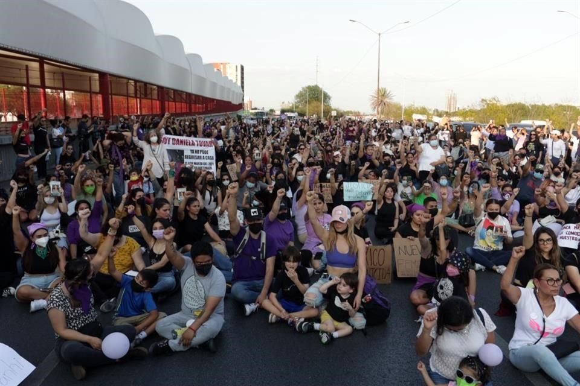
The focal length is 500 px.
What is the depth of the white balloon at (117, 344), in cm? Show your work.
Opposite edges: (101, 346), (130, 346)
Physical size ≈ 27.0 cm
Apparent size = 130 − 101 = 29 px
Depth = focal length × physical size ÷ apparent size = 500 × 27.0 ÷ 29 = 465.5 cm
